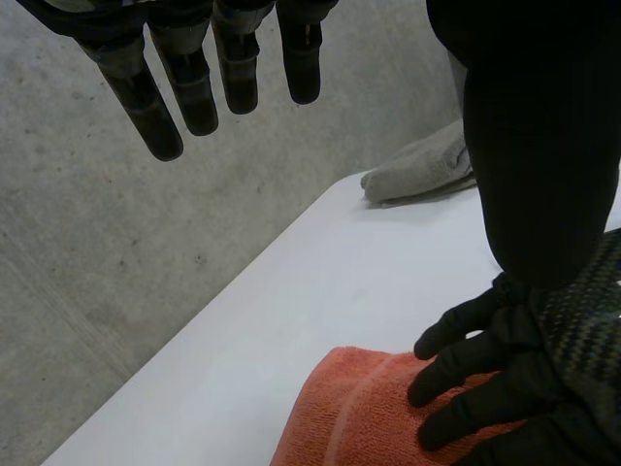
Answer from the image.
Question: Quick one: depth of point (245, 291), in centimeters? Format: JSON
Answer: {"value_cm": 66.4}

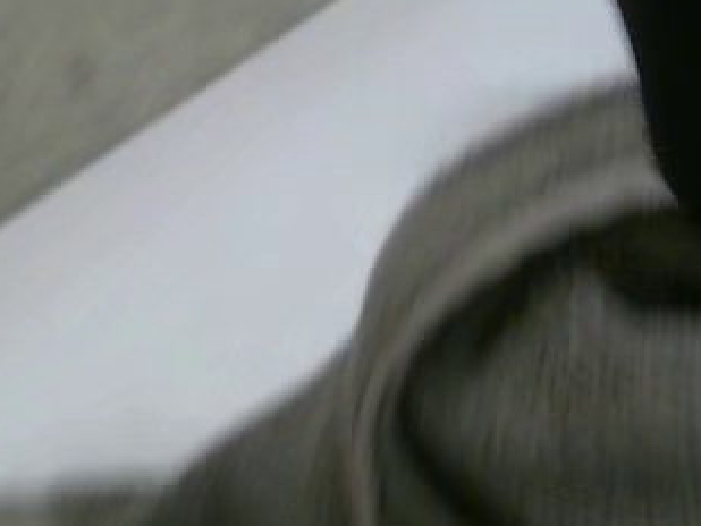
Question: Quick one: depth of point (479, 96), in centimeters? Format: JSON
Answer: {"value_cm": 53.7}

